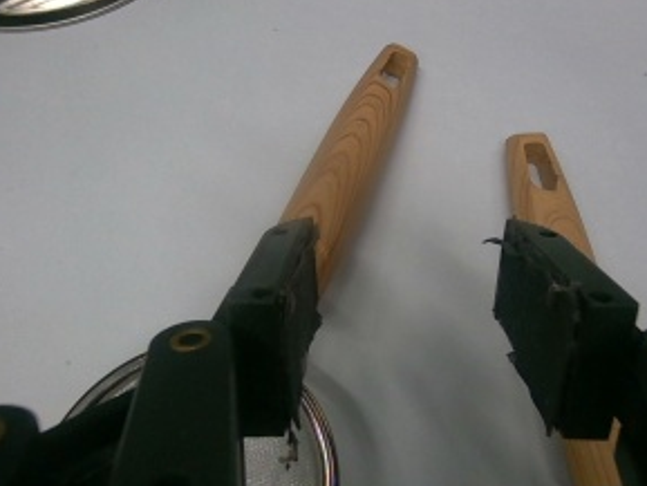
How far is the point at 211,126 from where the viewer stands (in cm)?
20.2

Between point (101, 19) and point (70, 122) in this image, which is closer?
point (70, 122)

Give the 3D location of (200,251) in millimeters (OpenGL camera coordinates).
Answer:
(-43, -3, -176)

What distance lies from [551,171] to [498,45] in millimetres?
79

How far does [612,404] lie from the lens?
0.236 feet

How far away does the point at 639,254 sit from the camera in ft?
0.529

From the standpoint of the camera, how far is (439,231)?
0.172 meters

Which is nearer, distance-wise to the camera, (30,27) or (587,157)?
(587,157)

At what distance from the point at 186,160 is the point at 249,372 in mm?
136

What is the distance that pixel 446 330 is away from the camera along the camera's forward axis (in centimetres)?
15.6

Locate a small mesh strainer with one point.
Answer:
(305, 462)

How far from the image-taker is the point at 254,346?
0.248 ft

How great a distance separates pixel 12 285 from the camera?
0.176 metres

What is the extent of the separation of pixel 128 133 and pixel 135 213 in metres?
0.039

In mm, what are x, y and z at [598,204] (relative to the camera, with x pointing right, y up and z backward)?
(101, 14, -171)

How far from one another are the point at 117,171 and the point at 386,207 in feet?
0.346

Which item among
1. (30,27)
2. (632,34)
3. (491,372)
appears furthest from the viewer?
(30,27)

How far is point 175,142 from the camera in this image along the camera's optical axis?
20.0 centimetres
